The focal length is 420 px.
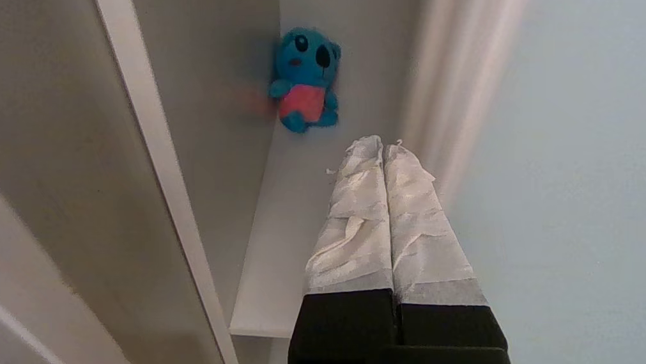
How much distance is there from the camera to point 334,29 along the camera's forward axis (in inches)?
29.82

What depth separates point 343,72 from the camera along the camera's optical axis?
32.37 inches

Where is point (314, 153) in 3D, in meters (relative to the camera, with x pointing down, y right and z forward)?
(-0.052, -0.016, 0.736)

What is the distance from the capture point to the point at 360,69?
820 millimetres

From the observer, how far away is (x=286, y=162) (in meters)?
0.718

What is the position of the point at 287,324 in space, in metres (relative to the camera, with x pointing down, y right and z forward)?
(0.170, -0.042, 0.503)

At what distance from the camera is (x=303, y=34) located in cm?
71.5

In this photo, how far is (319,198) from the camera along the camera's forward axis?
649mm

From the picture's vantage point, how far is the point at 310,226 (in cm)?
61.0

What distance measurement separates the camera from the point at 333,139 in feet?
2.510

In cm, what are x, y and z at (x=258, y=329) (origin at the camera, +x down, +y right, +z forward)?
(17.5, -7.6, 49.8)

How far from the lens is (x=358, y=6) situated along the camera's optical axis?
0.724m
